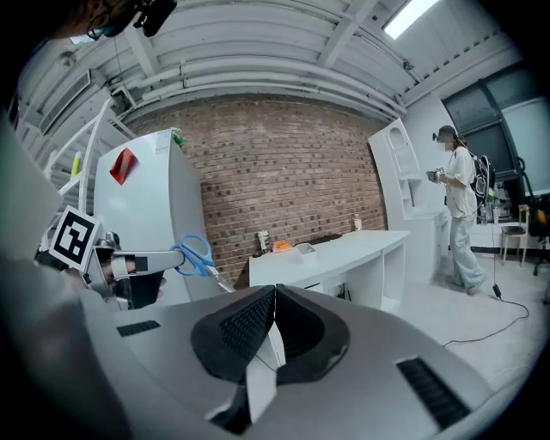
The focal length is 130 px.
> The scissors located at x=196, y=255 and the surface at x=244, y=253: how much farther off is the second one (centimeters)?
It's 88.0 cm deeper.
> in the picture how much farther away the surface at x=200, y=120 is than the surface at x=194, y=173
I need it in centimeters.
Just about 18.6 cm.
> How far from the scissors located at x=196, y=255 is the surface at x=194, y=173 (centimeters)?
About 87.4 cm apart.
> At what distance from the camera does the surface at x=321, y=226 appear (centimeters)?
It's about 124.3 cm away.
